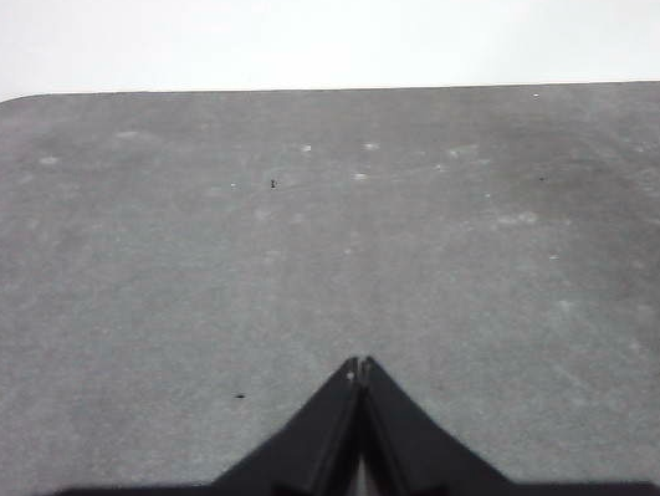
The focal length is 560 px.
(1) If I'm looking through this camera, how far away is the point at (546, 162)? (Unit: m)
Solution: approximately 0.511 metres
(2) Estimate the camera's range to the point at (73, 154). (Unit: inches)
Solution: approximately 22.0 inches
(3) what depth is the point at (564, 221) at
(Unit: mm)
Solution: approximately 417 millimetres
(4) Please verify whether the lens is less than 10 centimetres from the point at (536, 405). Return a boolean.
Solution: false
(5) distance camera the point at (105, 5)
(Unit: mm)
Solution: approximately 666 millimetres
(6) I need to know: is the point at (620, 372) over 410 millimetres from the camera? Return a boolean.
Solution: false
